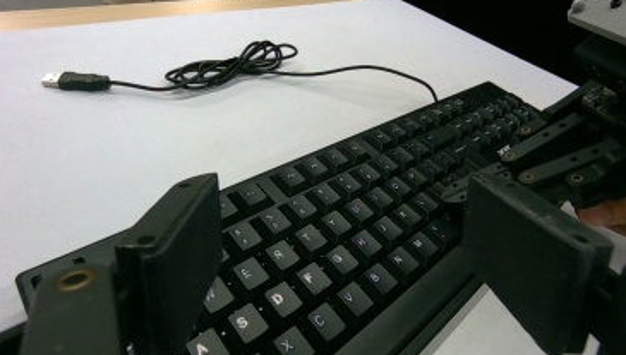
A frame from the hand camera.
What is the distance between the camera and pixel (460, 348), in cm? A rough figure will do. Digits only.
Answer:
19
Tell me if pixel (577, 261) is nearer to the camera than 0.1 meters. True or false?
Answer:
true
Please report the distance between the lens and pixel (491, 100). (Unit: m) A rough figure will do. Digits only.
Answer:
0.37
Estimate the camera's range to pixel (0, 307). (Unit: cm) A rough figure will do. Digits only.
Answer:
16
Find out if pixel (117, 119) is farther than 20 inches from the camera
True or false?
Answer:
false
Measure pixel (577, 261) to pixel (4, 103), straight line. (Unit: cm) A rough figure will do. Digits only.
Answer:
33
